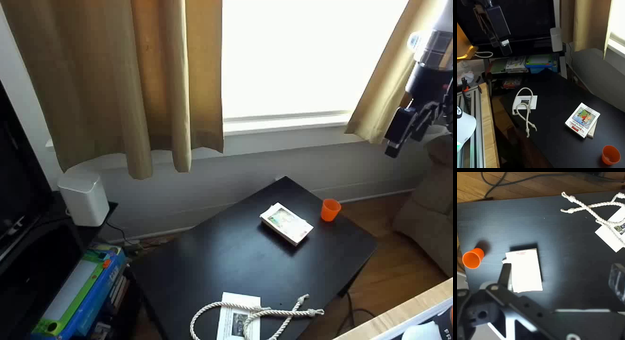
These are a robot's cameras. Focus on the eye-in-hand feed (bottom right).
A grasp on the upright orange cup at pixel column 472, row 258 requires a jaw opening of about 99 mm.
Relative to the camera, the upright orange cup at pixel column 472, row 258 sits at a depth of 819 mm.
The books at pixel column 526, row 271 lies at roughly 828 mm from the camera.
